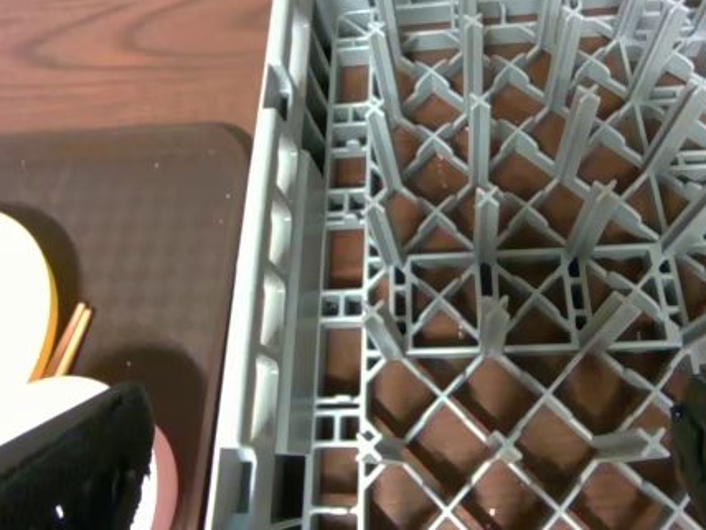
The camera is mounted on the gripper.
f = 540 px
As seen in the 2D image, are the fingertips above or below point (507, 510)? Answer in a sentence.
The fingertips appear above point (507, 510) in the 2D image.
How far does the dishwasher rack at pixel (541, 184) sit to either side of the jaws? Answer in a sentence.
Measured sideways from the fingers, the position of the dishwasher rack at pixel (541, 184) is 3.3 in to the right.
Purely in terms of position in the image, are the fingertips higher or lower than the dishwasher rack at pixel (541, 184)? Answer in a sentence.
The fingertips are lower in the image.
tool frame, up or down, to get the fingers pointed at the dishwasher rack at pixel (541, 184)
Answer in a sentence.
To aim directly at the dishwasher rack at pixel (541, 184), the end effector must shift, in its own frame, down.
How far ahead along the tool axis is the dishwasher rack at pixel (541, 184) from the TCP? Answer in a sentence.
The remaining forward travel before the fingers are even with the dishwasher rack at pixel (541, 184) is 9.8 in.
